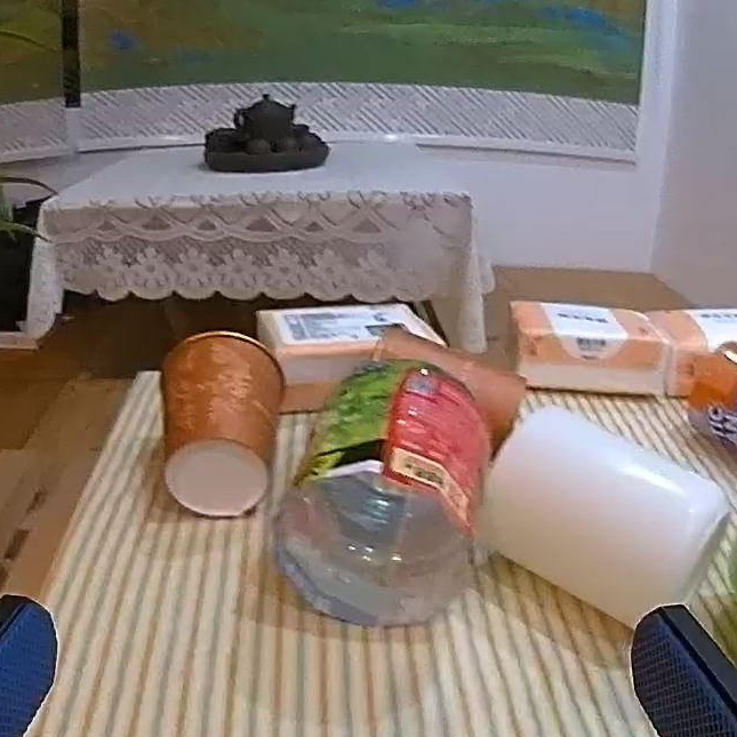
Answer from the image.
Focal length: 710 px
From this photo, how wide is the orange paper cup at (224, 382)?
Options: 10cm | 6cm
6cm
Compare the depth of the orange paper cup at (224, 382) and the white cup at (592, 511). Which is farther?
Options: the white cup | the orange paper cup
the orange paper cup
